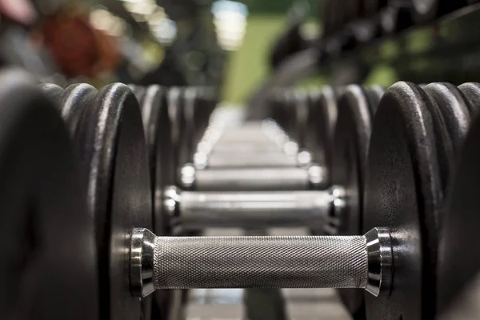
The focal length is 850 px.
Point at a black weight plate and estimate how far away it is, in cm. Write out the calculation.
Pixel: (352, 170)
Opposite edges: (352, 85), (352, 314)
Apparent size = 314 - 85 = 229 px
Real size: about 17.7 cm
Depth = focal length * real size / apparent size = 850 * 17.7 / 229 = 65.7 cm
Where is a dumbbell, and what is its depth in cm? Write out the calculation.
Pixel: (290, 201)
Opposite edges: (172, 223), (367, 146)
Apparent size = sqrt((367 - 172)^2 + (223 - 146)^2) = 210 px
Real size: about 16.5 cm
Depth = focal length * real size / apparent size = 850 * 16.5 / 210 = 66.8 cm
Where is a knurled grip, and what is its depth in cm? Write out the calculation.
Pixel: (259, 262)
Opposite edges: (130, 262), (391, 262)
Apparent size = 391 - 130 = 261 px
Real size: about 16.3 cm
Depth = focal length * real size / apparent size = 850 * 16.3 / 261 = 53.1 cm
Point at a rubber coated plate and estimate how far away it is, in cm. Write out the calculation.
Pixel: (405, 199)
Opposite edges: (403, 82), (406, 318)
Apparent size = sqrt((406 - 403)^2 + (318 - 82)^2) = 236 px
Real size: about 13.6 cm
Depth = focal length * real size / apparent size = 850 * 13.6 / 236 = 49.0 cm
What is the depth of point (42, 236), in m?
0.422
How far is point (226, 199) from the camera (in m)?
0.669
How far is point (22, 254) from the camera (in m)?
0.407
